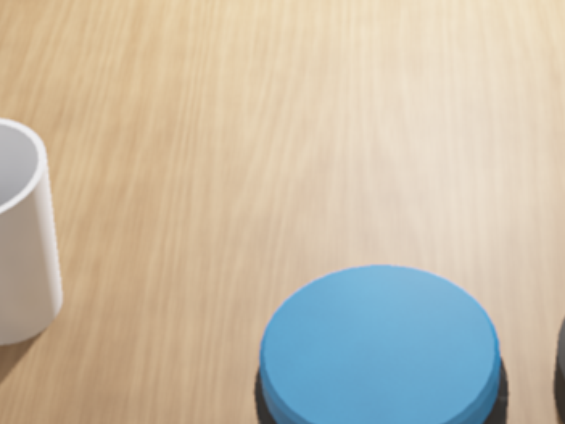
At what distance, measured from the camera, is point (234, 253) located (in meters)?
0.640

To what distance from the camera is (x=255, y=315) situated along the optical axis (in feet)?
1.995

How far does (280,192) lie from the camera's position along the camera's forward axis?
67.1 centimetres

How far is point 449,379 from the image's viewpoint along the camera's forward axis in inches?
16.14

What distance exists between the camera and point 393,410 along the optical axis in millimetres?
403

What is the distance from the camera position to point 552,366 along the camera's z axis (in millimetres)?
570
